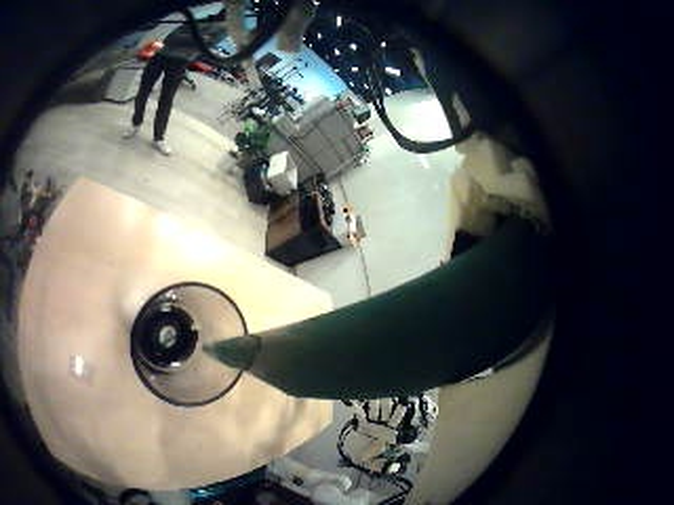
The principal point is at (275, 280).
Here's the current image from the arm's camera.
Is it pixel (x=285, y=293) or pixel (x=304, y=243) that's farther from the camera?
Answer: pixel (x=304, y=243)
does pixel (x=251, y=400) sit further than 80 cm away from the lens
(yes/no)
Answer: No
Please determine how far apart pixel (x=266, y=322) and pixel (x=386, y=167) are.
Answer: About 212.8 cm apart.
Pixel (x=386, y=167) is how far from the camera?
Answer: Its depth is about 132.3 cm.
